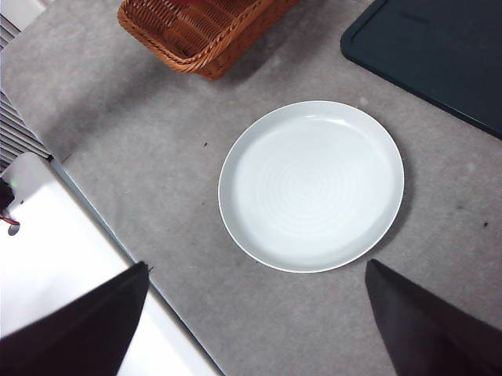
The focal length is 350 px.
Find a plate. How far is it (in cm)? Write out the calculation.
Location: (311, 184)
Edge pixels: (218, 186), (404, 186)
Size in the image = 404 − 218 = 186 px
True size ≈ 18.5 cm
Distance from the camera = focal length × true size ÷ size in the image = 350 × 18.5 ÷ 186 = 34.8 cm
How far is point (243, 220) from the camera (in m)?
0.372
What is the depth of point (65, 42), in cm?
59.9
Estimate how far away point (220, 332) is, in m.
0.341
